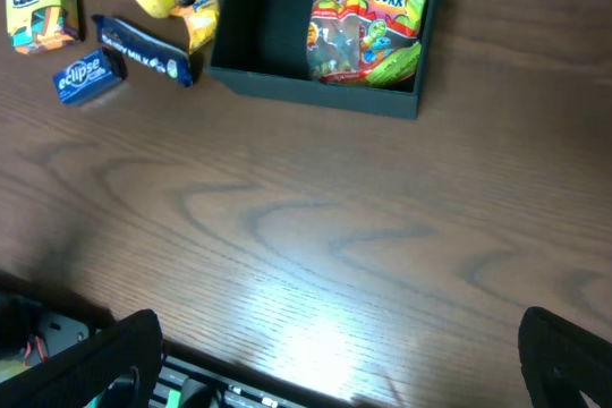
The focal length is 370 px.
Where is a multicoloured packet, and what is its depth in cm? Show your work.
Position in the image: (41, 18)
Edge pixels: (8, 27), (77, 24)
Apparent size = sqrt((77 - 8)^2 + (27 - 24)^2) = 69 px
Physical size ≈ 8.0 cm
Distance from the camera = focal length * physical size / apparent size = 370 * 8.0 / 69 = 42.9 cm
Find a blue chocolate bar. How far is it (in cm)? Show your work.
Position in the image: (92, 74)
Edge pixels: (58, 93), (115, 61)
Apparent size = sqrt((115 - 58)^2 + (93 - 61)^2) = 65 px
Physical size ≈ 8.1 cm
Distance from the camera = focal length * physical size / apparent size = 370 * 8.1 / 65 = 46.1 cm
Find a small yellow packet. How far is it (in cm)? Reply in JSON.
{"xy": [200, 33], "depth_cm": 39.7}
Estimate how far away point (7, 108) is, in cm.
48.0
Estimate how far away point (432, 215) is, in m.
0.378
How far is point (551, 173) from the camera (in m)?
0.359
